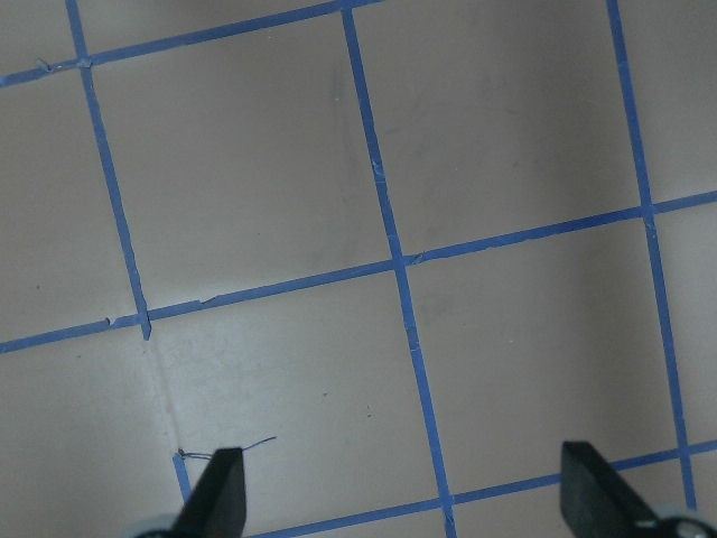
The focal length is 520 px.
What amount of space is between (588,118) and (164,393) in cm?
47.6

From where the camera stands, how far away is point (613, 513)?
114 mm

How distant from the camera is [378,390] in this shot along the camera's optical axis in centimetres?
50.2

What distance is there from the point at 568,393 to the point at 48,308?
0.50 m

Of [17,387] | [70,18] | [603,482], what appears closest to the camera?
[603,482]

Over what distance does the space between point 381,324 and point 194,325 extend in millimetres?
178

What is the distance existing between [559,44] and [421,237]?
0.704 feet

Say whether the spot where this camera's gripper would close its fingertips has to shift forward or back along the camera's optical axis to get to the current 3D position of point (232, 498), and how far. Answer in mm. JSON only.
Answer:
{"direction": "back", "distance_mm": 28}

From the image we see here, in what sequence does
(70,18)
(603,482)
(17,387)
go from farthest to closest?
(17,387) > (70,18) > (603,482)

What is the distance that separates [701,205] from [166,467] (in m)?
0.57

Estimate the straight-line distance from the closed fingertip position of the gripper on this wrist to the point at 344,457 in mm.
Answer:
370

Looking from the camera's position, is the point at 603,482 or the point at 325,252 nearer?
the point at 603,482

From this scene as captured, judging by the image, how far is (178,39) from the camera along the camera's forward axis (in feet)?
1.55

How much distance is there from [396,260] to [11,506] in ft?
1.48

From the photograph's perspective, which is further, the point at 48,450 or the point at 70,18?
the point at 48,450

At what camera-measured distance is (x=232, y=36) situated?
47.2 cm

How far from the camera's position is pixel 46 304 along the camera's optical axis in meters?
0.49

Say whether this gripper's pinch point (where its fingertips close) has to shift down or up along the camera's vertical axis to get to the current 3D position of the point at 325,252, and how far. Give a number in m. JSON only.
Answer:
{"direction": "up", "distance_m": 0.073}

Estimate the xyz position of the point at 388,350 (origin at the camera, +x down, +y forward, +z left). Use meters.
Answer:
(0.078, 0.498, -0.026)

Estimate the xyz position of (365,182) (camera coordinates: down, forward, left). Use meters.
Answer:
(-0.081, 0.484, -0.005)

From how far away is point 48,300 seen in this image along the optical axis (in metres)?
0.49

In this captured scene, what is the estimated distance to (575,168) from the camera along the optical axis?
19.05 inches

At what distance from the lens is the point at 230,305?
0.49 meters

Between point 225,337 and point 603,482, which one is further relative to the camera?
point 225,337

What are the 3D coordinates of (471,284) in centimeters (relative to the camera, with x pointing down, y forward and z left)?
(1.4, 49.3, -10.4)

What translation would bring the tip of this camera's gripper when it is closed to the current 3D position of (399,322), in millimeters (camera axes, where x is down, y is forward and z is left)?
(-7, 336, -25)

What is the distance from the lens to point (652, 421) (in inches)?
19.90
